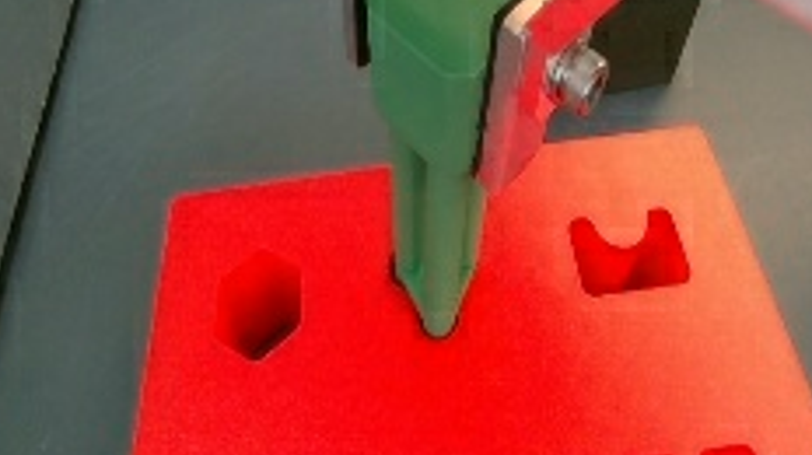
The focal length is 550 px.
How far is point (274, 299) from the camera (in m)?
0.229
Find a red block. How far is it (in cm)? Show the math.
Position in the image: (631, 414)
Opposite edges: (145, 388), (806, 388)
Size in pixels = 806 − 145 = 661 px
Physical size ≈ 22.8 cm
Depth = focal length × physical size / size in pixels = 550 × 22.8 / 661 = 19.0 cm
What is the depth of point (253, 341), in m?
0.233
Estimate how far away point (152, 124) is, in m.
0.324
